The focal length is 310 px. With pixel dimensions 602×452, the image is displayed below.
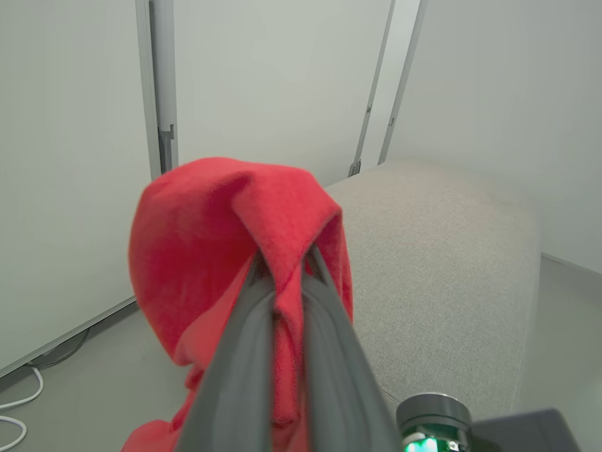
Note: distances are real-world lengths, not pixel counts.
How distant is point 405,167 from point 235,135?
2.148 ft

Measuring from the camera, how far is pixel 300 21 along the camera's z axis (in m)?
0.845

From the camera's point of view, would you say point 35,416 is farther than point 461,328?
Yes

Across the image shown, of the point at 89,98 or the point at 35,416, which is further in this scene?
the point at 35,416

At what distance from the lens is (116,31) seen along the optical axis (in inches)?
20.33

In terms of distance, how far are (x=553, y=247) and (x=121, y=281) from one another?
1585 millimetres

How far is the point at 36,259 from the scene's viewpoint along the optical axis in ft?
1.820

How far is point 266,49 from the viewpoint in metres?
0.797

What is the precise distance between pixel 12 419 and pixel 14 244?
35.5cm

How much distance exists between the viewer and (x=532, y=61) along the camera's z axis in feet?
3.491

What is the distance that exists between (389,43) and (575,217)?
1023 mm

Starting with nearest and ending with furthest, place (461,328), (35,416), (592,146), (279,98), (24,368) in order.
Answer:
(461,328) < (35,416) < (24,368) < (279,98) < (592,146)

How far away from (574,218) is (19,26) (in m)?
1.702

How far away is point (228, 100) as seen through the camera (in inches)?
30.21

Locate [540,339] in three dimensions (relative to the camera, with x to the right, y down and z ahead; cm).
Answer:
(72.0, 34.1, 92.0)

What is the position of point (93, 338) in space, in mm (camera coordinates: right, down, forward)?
(-517, 282, 750)

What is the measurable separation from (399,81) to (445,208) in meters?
0.783

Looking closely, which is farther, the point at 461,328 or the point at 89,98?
the point at 89,98

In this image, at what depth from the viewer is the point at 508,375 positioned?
404mm

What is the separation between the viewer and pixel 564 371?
84.1cm

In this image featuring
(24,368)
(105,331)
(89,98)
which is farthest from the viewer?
(105,331)

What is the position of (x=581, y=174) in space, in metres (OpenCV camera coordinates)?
(1.051, -0.194, 1.125)

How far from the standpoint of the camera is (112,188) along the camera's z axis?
623 mm
